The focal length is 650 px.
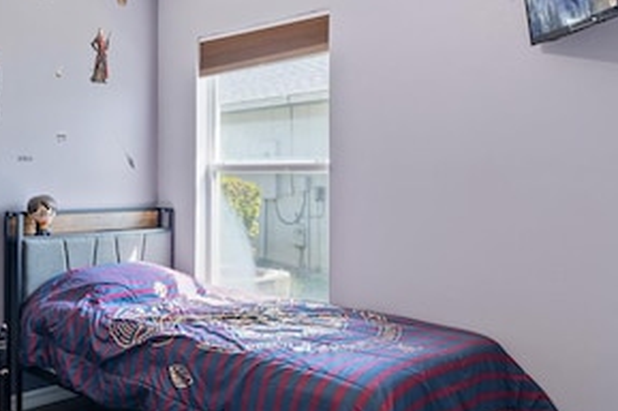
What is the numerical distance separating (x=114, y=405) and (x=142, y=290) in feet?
2.45

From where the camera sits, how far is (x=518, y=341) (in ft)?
9.93

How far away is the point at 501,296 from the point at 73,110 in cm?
256

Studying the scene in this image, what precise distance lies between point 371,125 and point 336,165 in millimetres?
286

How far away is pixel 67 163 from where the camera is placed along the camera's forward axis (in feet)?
12.4

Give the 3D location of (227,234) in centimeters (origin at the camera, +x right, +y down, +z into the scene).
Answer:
(-54, 19, 421)

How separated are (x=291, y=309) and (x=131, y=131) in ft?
5.77

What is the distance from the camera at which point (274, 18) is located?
379 centimetres

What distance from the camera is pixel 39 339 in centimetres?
324

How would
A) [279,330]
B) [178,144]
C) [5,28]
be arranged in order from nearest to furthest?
[279,330] < [5,28] < [178,144]

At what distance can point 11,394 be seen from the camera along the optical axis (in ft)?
11.3

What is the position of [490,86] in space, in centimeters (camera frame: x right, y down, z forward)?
(76, -52, 309)

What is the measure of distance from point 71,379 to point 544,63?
2520 millimetres

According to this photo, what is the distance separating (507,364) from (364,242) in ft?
2.89

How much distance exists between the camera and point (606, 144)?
2.83m

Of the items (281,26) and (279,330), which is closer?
(279,330)

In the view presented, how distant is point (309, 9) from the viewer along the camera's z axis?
364cm

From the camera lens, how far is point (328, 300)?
11.9ft

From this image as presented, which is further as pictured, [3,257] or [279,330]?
[3,257]

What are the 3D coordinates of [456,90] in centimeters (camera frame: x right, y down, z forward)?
(64, -52, 318)

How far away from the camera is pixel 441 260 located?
3.23m

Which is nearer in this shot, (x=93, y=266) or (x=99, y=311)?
(x=99, y=311)

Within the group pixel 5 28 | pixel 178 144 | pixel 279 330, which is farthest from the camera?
pixel 178 144
